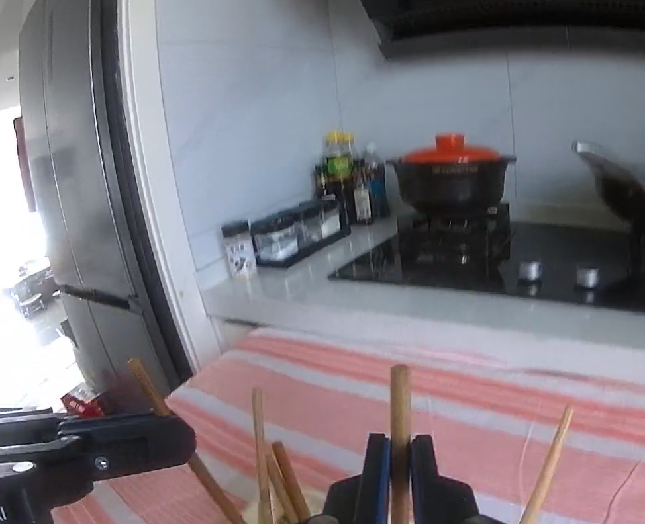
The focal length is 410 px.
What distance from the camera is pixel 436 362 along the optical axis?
0.490 meters

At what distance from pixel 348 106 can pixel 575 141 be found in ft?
2.007

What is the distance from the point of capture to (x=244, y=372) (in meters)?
0.562

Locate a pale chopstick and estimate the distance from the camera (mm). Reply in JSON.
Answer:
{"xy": [400, 402], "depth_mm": 120}

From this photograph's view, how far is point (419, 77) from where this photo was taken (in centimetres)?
96.9

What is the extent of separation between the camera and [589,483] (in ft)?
0.847

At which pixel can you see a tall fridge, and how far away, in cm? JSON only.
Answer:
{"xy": [72, 178], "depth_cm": 91.7}

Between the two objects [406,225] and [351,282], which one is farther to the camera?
[406,225]

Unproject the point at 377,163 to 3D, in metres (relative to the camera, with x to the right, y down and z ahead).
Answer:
(0.137, -0.267, 1.063)

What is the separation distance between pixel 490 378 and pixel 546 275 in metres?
0.226

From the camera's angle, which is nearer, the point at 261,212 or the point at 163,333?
the point at 163,333

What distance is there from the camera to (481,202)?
697 mm

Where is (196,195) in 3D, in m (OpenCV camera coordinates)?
(-0.249, -0.136, 0.769)

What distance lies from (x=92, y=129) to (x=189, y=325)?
0.496m

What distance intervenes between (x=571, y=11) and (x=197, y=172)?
0.823 metres

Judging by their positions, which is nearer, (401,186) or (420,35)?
(401,186)

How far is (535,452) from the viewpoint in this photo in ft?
1.033

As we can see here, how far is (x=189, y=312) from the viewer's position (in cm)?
76.7

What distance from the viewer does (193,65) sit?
724mm
